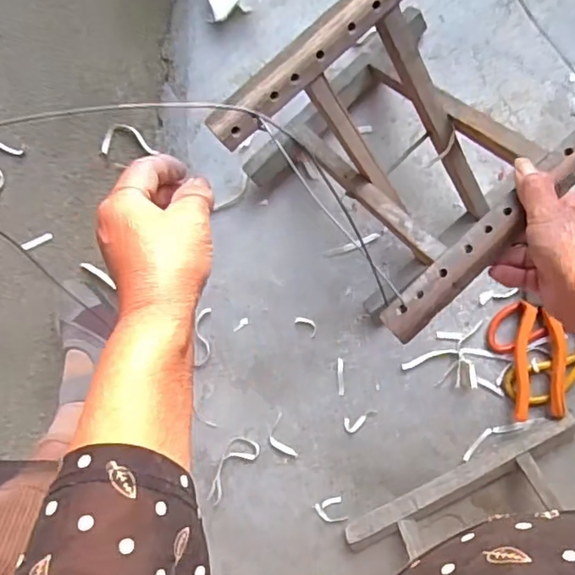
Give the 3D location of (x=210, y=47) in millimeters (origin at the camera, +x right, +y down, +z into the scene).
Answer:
(-80, -257, 662)

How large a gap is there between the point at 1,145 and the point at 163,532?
0.59m

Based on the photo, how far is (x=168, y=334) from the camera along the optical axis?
1.069 ft

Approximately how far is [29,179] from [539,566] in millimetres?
689

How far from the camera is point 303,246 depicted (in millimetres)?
660

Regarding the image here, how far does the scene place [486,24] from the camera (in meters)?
0.63

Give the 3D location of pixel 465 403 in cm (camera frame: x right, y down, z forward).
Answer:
(20.6, 13.5, 64.2)

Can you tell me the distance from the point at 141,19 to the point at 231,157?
0.19 metres

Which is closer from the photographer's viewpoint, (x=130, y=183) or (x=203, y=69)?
(x=130, y=183)

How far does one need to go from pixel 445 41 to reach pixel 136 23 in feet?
1.14

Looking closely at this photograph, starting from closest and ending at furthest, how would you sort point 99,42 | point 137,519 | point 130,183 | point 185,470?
point 137,519 → point 185,470 → point 130,183 → point 99,42

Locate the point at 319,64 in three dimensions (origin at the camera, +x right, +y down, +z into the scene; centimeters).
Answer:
(2.6, -16.5, 44.5)

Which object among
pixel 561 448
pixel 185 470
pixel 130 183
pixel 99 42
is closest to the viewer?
pixel 185 470

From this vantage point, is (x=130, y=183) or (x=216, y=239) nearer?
(x=130, y=183)

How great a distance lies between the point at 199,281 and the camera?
35.4 cm

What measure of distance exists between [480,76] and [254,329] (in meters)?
0.38

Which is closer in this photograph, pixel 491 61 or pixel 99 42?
pixel 491 61

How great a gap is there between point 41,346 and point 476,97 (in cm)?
59.6

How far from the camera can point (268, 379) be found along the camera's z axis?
2.205 feet

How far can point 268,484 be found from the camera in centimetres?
66.8

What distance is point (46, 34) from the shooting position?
725 mm

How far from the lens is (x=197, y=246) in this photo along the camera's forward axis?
1.169 feet

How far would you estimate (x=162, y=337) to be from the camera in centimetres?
32.4
